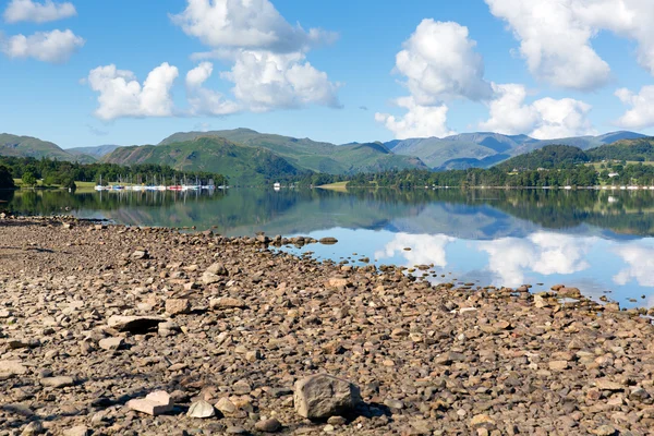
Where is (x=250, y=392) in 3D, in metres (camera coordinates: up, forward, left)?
(-4.12, 12.52, 1.81)

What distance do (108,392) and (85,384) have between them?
854 millimetres

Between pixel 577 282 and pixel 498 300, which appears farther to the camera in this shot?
pixel 577 282

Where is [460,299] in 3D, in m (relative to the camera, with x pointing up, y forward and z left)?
(-4.03, 26.41, -6.63)

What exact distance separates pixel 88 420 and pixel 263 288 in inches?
635

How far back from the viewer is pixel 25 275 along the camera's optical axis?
27297mm

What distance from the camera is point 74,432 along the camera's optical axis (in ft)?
32.7

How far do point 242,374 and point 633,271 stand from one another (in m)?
35.4

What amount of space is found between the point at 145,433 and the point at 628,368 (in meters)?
13.2

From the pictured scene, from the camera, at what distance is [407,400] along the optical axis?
12.7m

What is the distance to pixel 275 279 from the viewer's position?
30.1 m

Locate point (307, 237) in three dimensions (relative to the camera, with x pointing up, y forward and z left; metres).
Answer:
(-2.24, 62.28, 2.24)

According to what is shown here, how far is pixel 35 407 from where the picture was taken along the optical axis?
1120cm

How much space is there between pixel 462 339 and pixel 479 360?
2.02m

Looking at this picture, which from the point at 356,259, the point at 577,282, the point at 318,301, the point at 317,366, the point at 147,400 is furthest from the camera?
the point at 356,259

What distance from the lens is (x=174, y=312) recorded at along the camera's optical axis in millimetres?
19734

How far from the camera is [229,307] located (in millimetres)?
21266

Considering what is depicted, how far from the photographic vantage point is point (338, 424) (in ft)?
36.7

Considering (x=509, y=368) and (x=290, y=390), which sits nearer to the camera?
(x=290, y=390)

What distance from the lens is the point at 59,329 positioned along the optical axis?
1705cm

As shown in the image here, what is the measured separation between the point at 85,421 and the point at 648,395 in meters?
13.0

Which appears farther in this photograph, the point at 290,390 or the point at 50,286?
the point at 50,286

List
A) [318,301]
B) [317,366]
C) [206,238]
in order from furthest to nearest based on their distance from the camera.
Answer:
1. [206,238]
2. [318,301]
3. [317,366]
